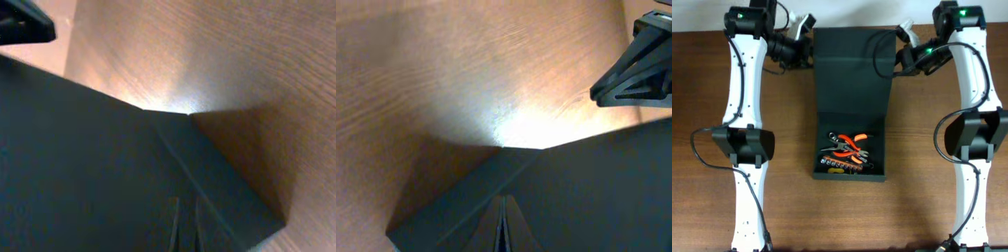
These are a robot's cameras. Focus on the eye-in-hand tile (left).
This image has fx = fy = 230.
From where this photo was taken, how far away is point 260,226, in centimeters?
I'd say 21.2 cm.
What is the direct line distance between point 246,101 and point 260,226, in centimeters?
~13.9 cm
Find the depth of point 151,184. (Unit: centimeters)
Approximately 18.5 cm.
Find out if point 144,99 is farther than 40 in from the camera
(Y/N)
N.
